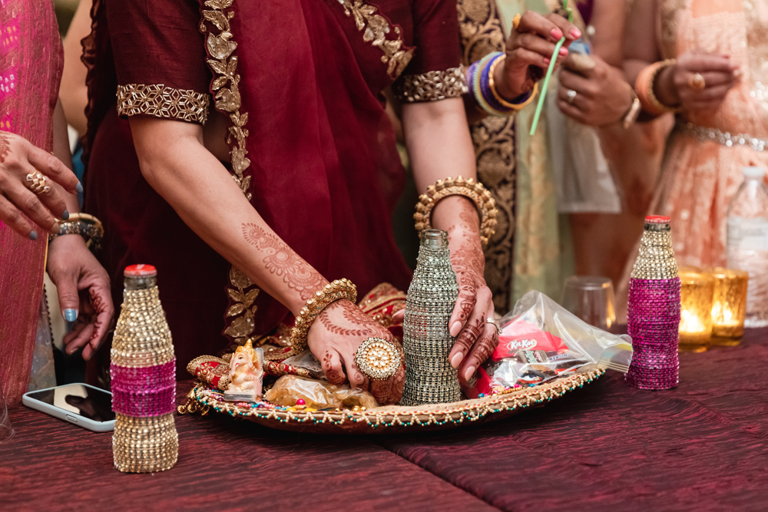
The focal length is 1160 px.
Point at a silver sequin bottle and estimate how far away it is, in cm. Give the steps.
Pixel: (430, 326)
Edges: (427, 403), (433, 229)
Apparent span = √((433 − 427)² + (403 − 229)²) = 174 px
Physical span ≈ 17.8 cm
Distance = focal length × physical span / apparent span = 1160 × 17.8 / 174 = 118.7 cm
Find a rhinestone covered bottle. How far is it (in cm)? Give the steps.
Pixel: (144, 378)
Edges: (140, 265), (145, 472)
Apparent span = √((145 − 140)² + (472 − 265)²) = 207 px
Physical span ≈ 19.0 cm
Distance = focal length × physical span / apparent span = 1160 × 19.0 / 207 = 106.5 cm
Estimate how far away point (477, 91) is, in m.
1.718
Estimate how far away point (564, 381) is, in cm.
122.0
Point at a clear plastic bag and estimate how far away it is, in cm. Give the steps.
Pixel: (546, 346)
Edges: (478, 369), (629, 337)
Apparent span = √((629 − 478)² + (369 − 337)²) = 154 px
Physical span ≈ 17.0 cm
Distance = focal length × physical span / apparent span = 1160 × 17.0 / 154 = 128.1 cm
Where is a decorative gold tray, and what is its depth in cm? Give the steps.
Pixel: (391, 411)
Edges: (182, 411), (603, 371)
Apparent span = √((603 − 182)² + (411 − 371)²) = 423 px
Physical span ≈ 41.4 cm
Distance = focal length × physical span / apparent span = 1160 × 41.4 / 423 = 113.5 cm
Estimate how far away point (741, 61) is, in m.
1.897
